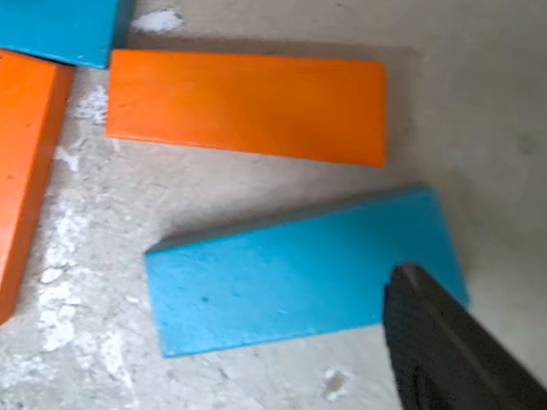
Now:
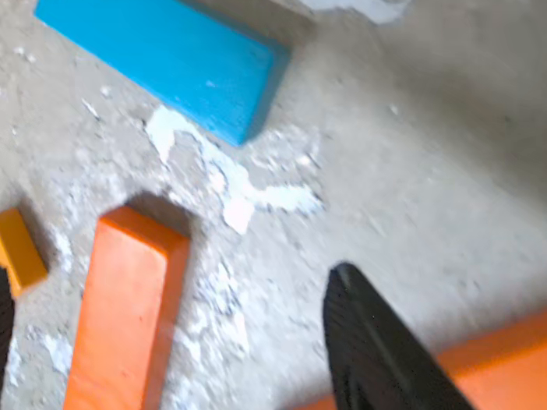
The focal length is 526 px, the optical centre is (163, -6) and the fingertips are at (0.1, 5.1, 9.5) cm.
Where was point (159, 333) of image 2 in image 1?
[43, 140]
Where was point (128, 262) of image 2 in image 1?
[17, 83]
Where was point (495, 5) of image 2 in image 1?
out of view
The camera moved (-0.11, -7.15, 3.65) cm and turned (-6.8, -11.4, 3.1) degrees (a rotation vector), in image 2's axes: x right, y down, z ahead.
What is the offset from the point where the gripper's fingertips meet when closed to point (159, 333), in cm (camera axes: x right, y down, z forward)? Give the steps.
Same point in image 1: (43, 140)
Lens distortion: small
With the camera's turn undone = (43, 140) rotated by (6.8, 11.4, -3.1) degrees = (157, 75)
Parallax in y = 75 - 333 = -258 px
Pixels from centre = 75 - (-6) = 81 px
Depth = (focal length · move down - pixels from centre · move ahead) / parallax = (526 · (-7.15) - 81 · 3.65) / (-258) = (-3760.9 - 295.65) / (-258) = -4056.55 / (-258) = 15.7 cm
Right of the camera ≈ -0.1 cm
Down from the camera ≈ 9.4 cm
Offset = (right, down, depth) - fingertips = (-0.1, 9.4, 15.7) - (0.1, 5.1, 9.5) = (-0.2, 4.3, 6.2) cm
Would the fingertips close on that exact spot? no
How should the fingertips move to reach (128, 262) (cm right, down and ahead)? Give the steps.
Same point in image 1: (17, 83)
Lens distortion: small
With the camera's turn undone = (17, 83) rotated by (6.8, 11.4, -3.1) degrees = (130, 22)
Parallax in y = 22 - 262 = -240 px
Pixels from centre = 22 - (-6) = 28 px
Depth = (focal length · move down - pixels from centre · move ahead) / parallax = (526 · (-7.15) - 28 · 3.65) / (-240) = (-3760.9 - 102.2) / (-240) = -3863.1 / (-240) = 16.1 cm
Right of the camera ≈ -1.1 cm
Down from the camera ≈ 7.6 cm
Offset = (right, down, depth) - fingertips = (-1.1, 7.6, 16.1) - (0.1, 5.1, 9.5) = (-1.2, 2.5, 6.6) cm
Would the fingertips close on that exact spot? no
